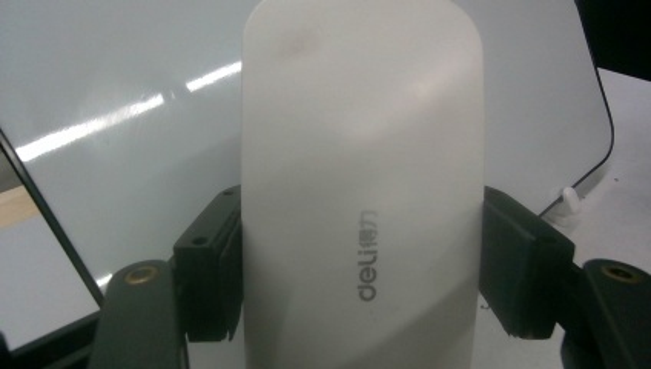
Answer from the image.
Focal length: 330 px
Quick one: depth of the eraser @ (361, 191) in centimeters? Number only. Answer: 8.0
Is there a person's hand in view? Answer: No, there is no hand in view.
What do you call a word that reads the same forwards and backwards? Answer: A palindrome
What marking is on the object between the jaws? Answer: It has the brand name "deli" in grey, followed by Chinese characters.
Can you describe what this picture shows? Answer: A gripper with dark jaws holds a smooth white object with rounded corners in front of a shiny pale panel with a thin dark edge.
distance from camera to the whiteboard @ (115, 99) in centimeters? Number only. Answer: 13.9
